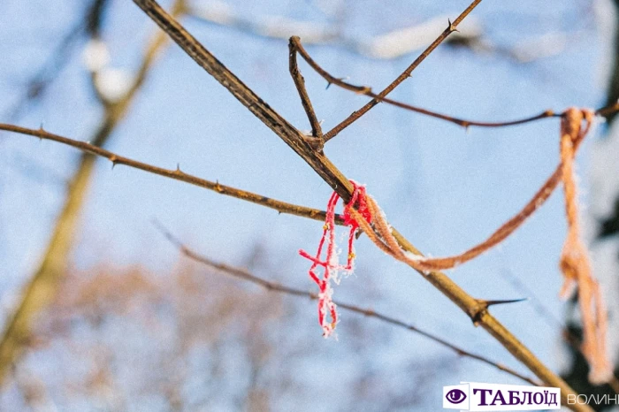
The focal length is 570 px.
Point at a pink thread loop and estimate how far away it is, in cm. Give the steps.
Pixel: (332, 255)
Edges: (324, 334), (352, 180)
Apparent span = √((352 - 324)² + (334 - 180)²) = 157 px
True span ≈ 10.0 cm
Distance = focal length × true span / apparent span = 570 × 10.0 / 157 = 36.3 cm
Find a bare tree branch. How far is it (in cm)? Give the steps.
Pixel: (345, 306)
Edges: (156, 226), (538, 383)
Apparent span = √((538 - 156)² + (383 - 226)²) = 413 px
True span ≈ 31.9 cm
Distance = focal length × true span / apparent span = 570 × 31.9 / 413 = 44.0 cm
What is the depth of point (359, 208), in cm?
34.0
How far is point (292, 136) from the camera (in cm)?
29.8
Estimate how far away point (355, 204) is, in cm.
34.0
